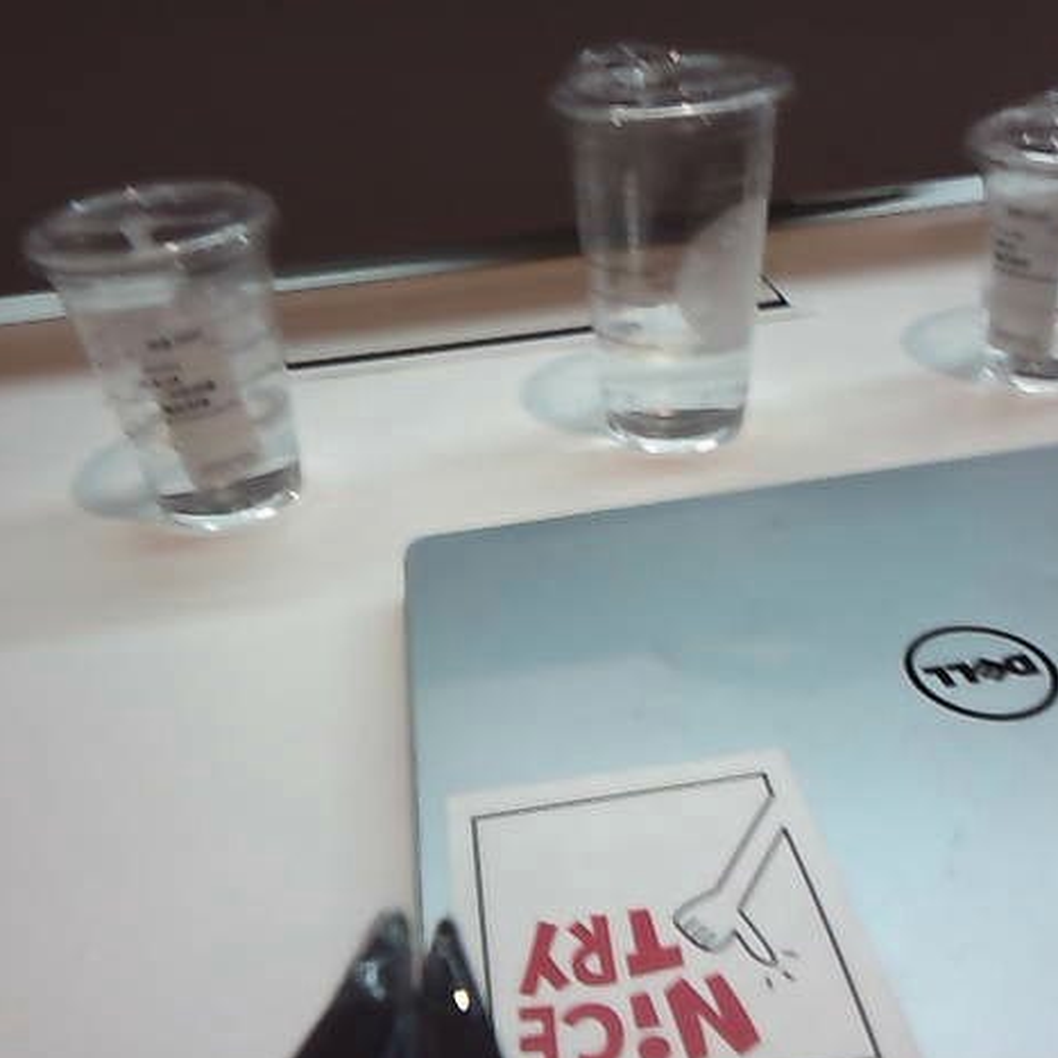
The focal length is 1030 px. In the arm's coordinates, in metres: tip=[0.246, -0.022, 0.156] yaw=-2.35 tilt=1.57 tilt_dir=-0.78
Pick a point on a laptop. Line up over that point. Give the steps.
Laptop: pixel (866, 751)
Where the gripper would land: below the image
Offset right in the image ~ 0.089 m
Offset up in the image ~ 0.148 m
Image right, in the arm's axes = (cos(yaw), sin(yaw)) = (cos(-2.35), sin(-2.35)) = (-0.703, -0.711)
Image up, in the arm's axes = (-sin(yaw), cos(yaw)) = (0.711, -0.703)
Move = offset right * image right + offset up * image up = 0.089 * (-0.703, -0.711) + 0.148 * (0.711, -0.703) = (0.043, -0.167) m
Goal = tip + move = (0.246, -0.022) + (0.043, -0.167) = (0.289, -0.189) m
Distance to move = sqrt(0.043**2 + (-0.167)**2) = 0.172 m
Lined up already (within 0.02 m)? 0.172 >= 0.02, so no
